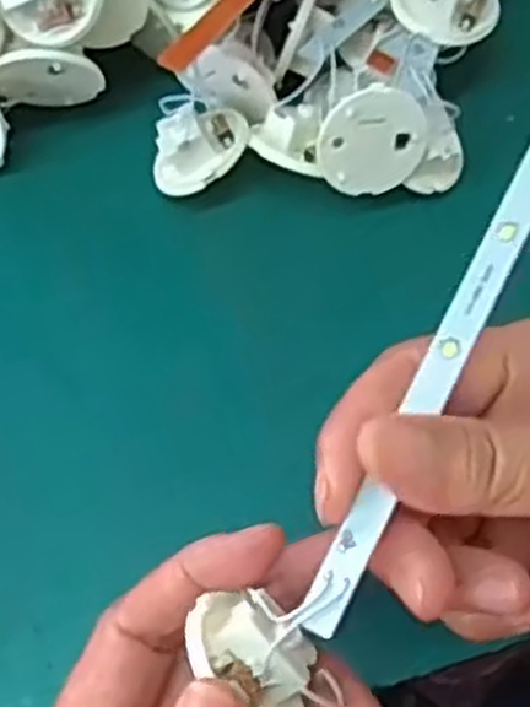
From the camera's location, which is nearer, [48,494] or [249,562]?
[249,562]

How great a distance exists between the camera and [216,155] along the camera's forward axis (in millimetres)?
347

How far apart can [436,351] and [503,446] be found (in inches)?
1.28

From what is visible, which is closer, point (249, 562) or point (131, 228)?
point (249, 562)

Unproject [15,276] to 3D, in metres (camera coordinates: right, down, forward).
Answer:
(-0.089, -0.027, 0.354)

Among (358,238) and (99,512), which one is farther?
(358,238)

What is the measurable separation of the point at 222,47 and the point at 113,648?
211 millimetres

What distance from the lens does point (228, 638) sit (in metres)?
0.234

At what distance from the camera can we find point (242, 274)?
35.0 cm

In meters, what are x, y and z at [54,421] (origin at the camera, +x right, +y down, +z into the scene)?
(-0.071, 0.023, 0.332)

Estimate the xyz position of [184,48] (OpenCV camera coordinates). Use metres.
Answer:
(-0.026, -0.098, 0.324)

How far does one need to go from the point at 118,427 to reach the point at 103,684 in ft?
0.367

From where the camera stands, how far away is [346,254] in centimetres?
35.3

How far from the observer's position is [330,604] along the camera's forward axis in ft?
0.708

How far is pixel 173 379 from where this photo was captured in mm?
338

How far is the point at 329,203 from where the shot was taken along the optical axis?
1.180 ft

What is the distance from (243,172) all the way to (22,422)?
0.120m

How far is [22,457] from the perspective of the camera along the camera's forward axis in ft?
1.072

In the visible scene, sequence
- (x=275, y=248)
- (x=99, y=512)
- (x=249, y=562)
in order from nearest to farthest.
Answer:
(x=249, y=562), (x=99, y=512), (x=275, y=248)

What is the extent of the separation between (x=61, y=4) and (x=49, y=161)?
0.201 ft

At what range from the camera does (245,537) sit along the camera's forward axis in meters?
0.244

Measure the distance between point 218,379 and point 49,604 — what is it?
0.093m

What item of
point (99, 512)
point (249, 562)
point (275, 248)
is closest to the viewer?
point (249, 562)
